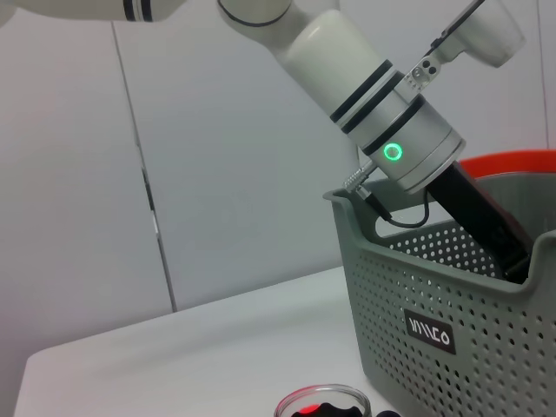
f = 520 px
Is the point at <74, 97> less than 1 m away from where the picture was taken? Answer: Yes.
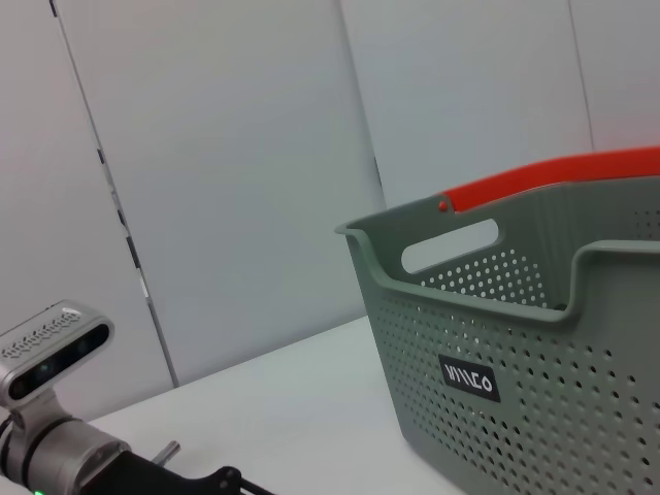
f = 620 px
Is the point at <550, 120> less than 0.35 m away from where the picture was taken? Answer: No.
